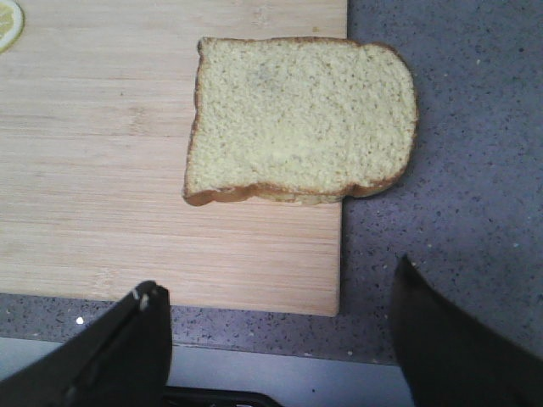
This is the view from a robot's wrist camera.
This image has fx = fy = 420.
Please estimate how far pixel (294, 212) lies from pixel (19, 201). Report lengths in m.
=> 0.184m
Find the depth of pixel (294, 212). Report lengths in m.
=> 0.265m
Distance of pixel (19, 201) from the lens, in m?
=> 0.282m
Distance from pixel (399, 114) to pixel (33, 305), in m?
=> 0.266m
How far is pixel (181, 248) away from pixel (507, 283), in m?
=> 0.199m
